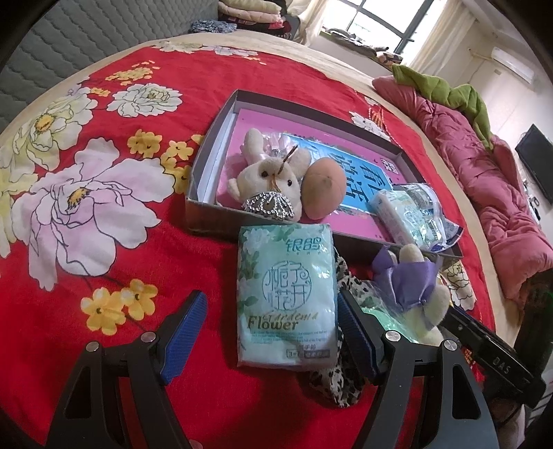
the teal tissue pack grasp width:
5 cm.
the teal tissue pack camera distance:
11 cm.
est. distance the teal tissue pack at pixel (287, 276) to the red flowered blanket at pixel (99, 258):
11 cm.
